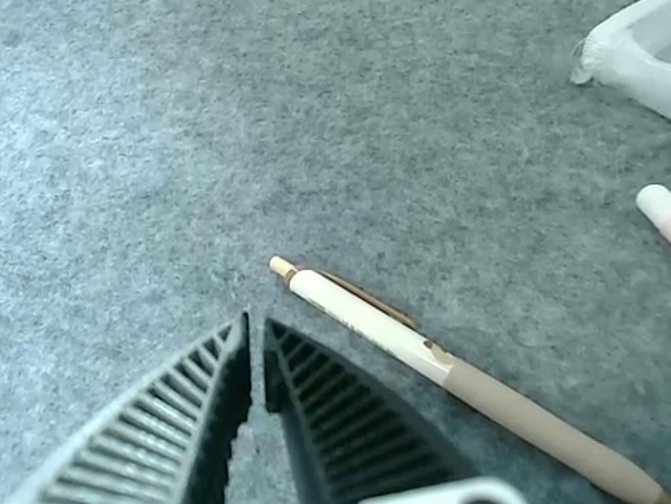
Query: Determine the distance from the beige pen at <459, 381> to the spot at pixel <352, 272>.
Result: around 5.5 cm
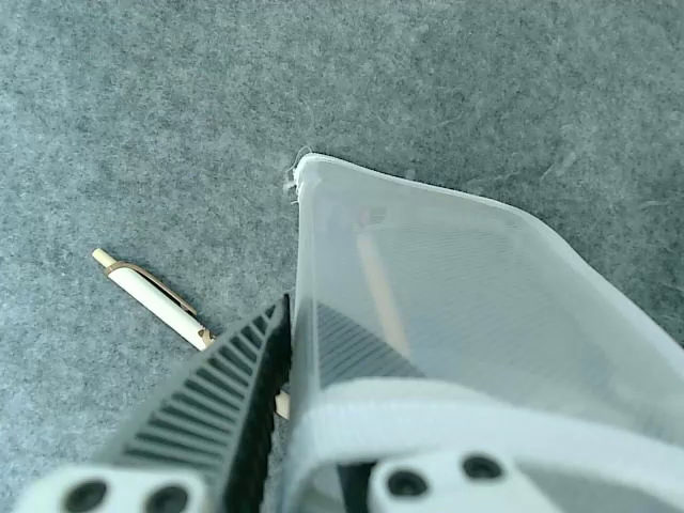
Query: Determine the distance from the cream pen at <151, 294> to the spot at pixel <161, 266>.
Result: around 1.6 cm
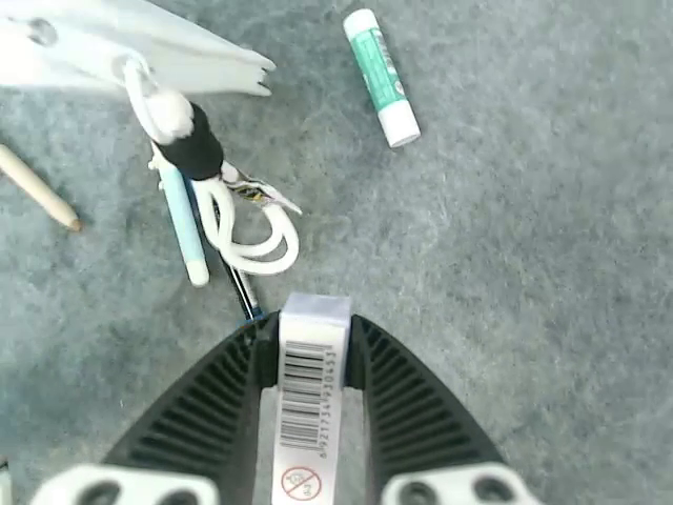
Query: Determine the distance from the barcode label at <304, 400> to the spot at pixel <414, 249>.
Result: around 18.7 cm
